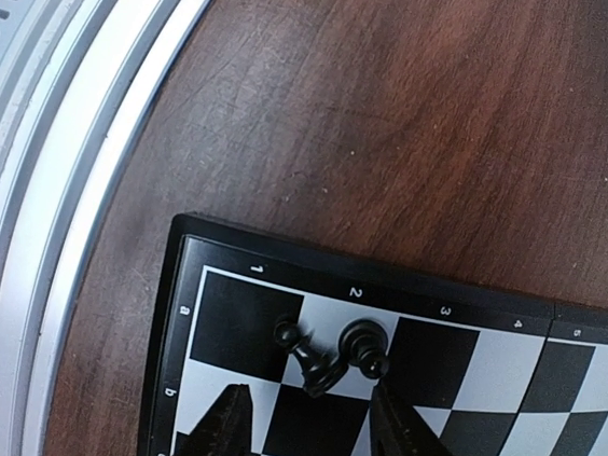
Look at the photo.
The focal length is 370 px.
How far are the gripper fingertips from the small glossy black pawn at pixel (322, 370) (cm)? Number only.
1.5
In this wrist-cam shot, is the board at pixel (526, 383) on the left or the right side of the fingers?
right
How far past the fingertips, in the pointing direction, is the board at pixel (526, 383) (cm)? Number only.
1.4
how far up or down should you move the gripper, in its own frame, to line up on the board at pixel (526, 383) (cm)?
down by 2.0
